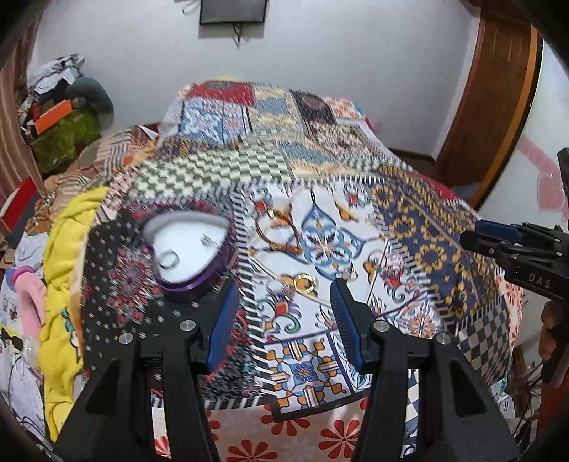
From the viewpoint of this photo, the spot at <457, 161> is 1534 mm away.
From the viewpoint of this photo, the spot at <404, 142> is 1798 mm away.
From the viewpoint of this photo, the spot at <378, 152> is 623 mm away.
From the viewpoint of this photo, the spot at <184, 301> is 185 mm away.
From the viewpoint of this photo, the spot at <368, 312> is 82 mm away.
